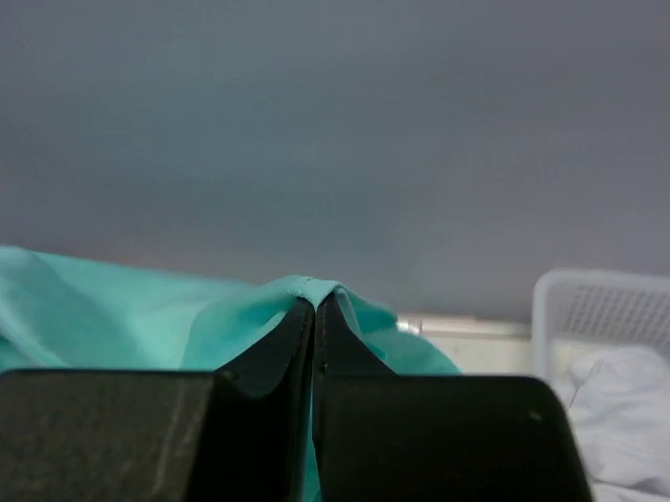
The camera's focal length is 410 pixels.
Judging by eye, pixel 587,345 is 20 inches from the camera.
Seen from the camera, pixel 582,297 lies at a depth of 19 inches.
The camera is separated from pixel 138,64 by 14 inches.
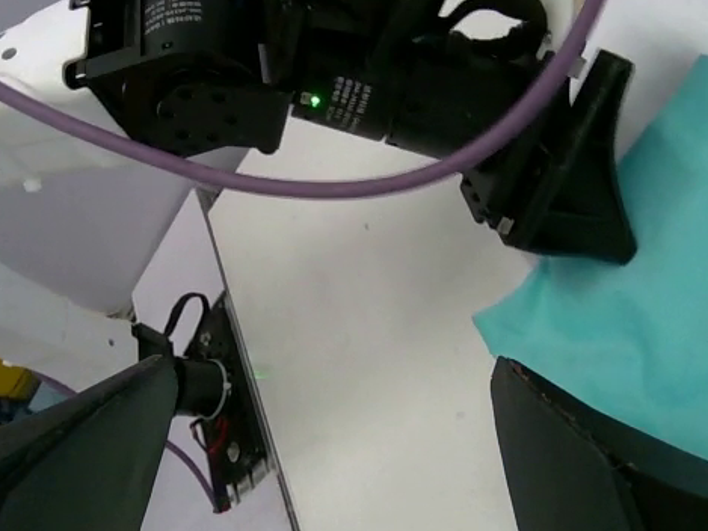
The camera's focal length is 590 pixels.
Judging by eye, pixel 658,46 is 15 inches from the camera.
Seen from the camera, pixel 569,115 lies at a depth of 11 inches.
The camera is separated from pixel 515,308 by 16 inches.
